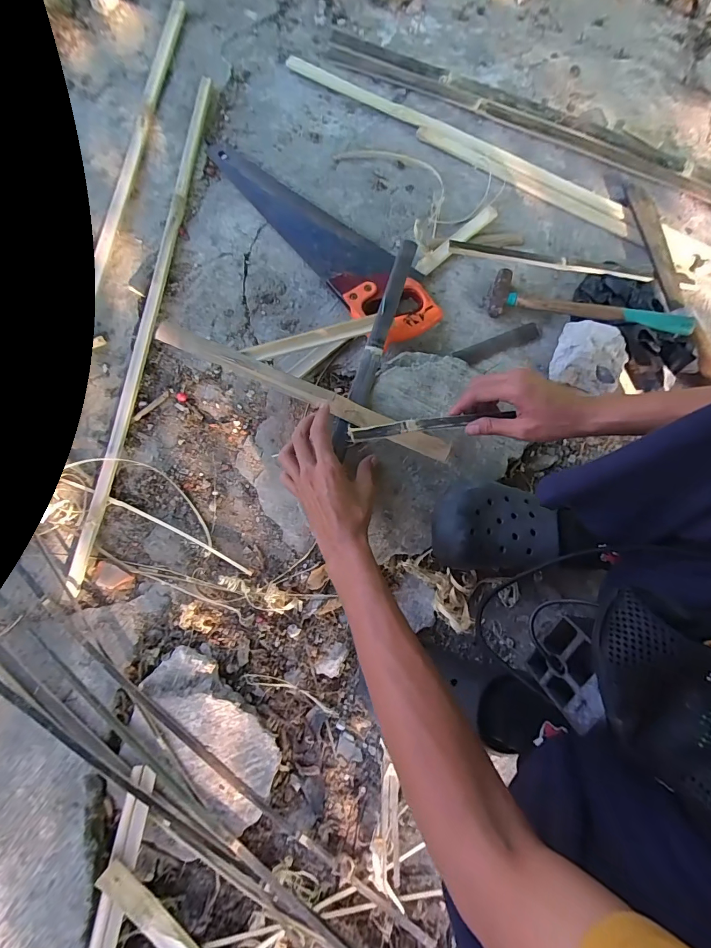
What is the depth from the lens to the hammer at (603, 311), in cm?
58.5
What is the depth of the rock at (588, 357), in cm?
57.5
